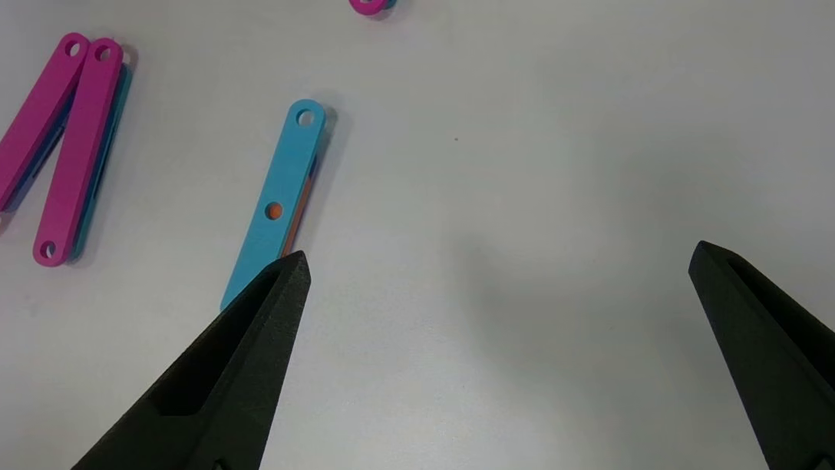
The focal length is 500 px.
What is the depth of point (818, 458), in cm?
7.7
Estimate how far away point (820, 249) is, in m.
0.223
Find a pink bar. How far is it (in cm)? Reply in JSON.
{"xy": [101, 66], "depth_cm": 27.1}
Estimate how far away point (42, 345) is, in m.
0.270
